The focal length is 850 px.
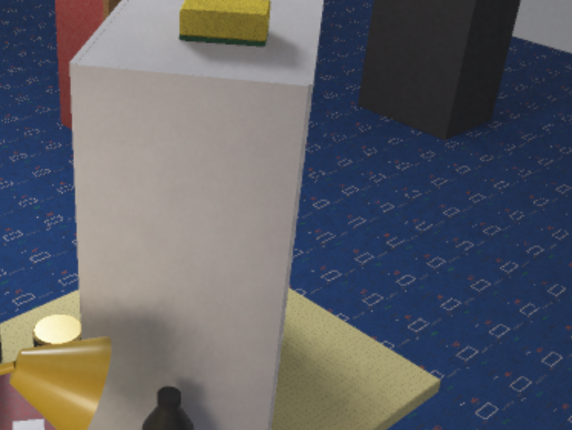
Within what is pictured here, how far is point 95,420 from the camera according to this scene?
3.692ft

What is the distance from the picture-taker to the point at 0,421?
1.204 metres

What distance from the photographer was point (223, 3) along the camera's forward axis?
976mm

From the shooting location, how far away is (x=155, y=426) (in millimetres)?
1029

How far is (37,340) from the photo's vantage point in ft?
4.353

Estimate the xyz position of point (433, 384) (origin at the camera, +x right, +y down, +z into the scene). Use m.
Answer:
(0.234, 0.274, 1.394)

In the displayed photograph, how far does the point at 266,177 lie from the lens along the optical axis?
0.927m

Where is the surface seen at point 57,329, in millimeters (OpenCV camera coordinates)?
(-376, 188, 1352)

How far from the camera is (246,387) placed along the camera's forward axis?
3.528ft

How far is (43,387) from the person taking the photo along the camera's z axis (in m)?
0.888

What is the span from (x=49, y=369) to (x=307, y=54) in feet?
1.470

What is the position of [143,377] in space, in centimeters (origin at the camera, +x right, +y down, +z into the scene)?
(-18.5, 21.1, 108.0)

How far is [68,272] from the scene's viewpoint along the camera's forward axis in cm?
286.1
